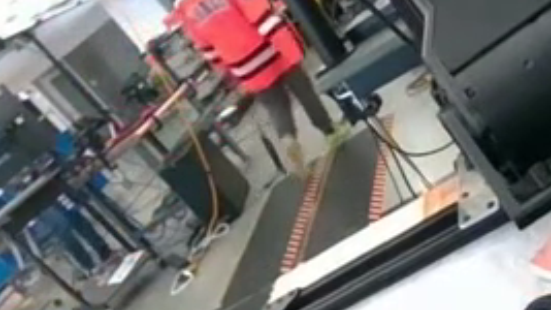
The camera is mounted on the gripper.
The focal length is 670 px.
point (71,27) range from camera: 5758 mm
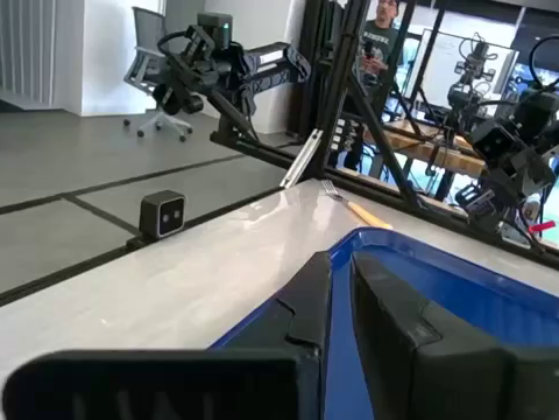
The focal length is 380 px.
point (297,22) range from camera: 3770 mm
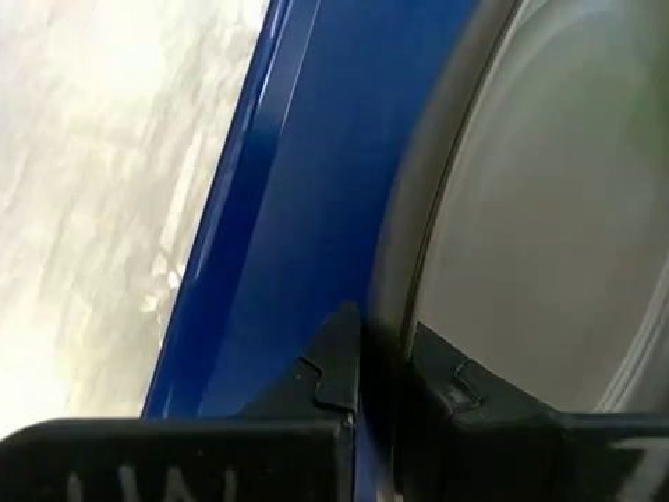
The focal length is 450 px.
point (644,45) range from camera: 145 mm
